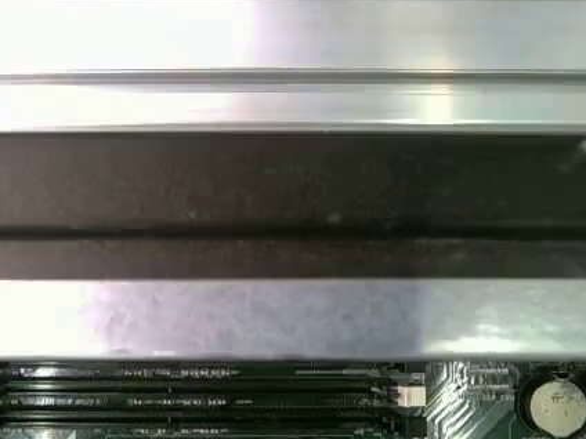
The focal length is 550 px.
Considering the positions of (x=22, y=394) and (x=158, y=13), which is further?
(x=158, y=13)

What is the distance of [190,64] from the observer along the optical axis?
22.6 cm

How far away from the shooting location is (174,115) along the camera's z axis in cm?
22.3

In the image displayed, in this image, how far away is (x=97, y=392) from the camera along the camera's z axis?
0.592ft

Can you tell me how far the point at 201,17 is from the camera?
0.749ft

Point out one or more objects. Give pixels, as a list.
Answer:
- case wall (254, 195)

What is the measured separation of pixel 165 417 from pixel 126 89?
0.427ft

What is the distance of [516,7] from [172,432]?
21.7 centimetres

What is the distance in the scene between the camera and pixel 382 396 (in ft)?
0.604

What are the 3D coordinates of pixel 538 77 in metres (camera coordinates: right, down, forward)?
(0.100, -0.058, 0.238)

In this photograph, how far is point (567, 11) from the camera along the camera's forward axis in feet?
0.793

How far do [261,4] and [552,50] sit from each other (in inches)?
4.76

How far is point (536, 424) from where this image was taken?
187mm

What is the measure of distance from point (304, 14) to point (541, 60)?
0.099 metres

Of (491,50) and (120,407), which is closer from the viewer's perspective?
(120,407)

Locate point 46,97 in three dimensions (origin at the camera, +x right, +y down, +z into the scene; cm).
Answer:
(-10.0, -4.9, 21.9)

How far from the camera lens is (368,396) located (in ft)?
0.611
